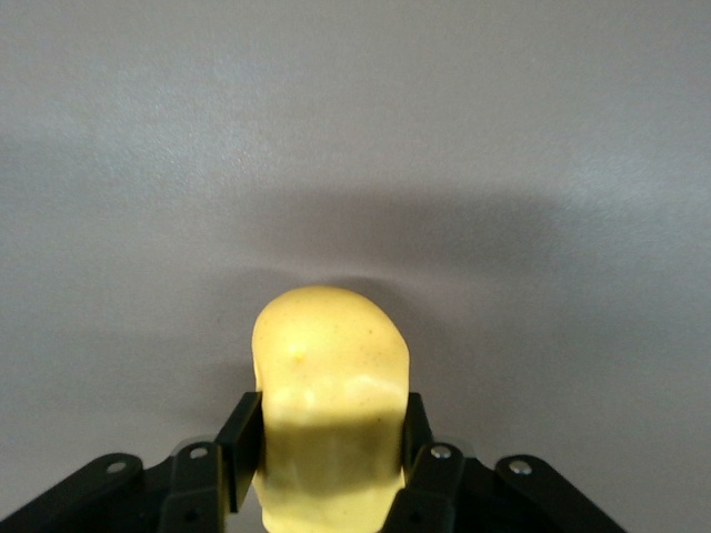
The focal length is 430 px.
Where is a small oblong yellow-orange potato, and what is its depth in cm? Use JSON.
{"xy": [331, 358], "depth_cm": 13.9}
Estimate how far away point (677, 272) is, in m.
0.18
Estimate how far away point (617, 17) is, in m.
0.16
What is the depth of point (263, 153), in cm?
16.5
